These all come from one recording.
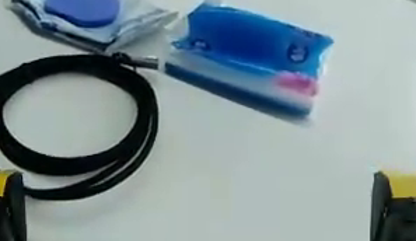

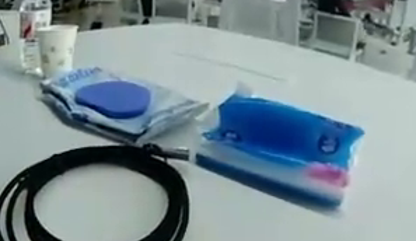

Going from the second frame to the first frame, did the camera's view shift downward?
yes
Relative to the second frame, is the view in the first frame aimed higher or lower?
lower
